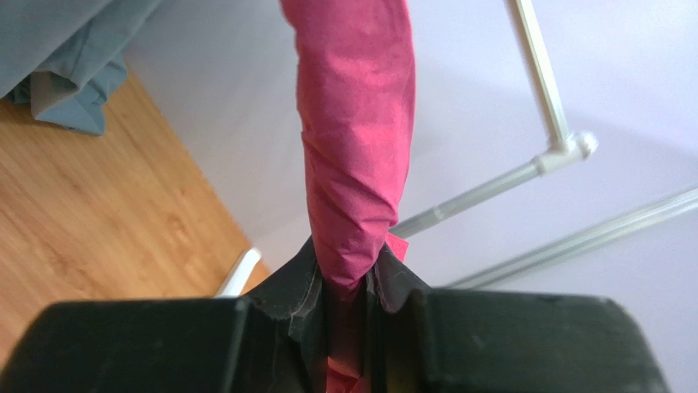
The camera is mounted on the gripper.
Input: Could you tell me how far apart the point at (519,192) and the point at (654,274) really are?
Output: 12.4 inches.
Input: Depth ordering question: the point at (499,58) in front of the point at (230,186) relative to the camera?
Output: Yes.
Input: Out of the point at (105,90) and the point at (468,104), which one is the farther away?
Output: The point at (468,104).
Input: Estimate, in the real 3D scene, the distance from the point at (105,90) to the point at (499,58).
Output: 24.5 inches.
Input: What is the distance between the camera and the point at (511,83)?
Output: 24.3 inches.
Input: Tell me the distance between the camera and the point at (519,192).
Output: 26.4 inches.
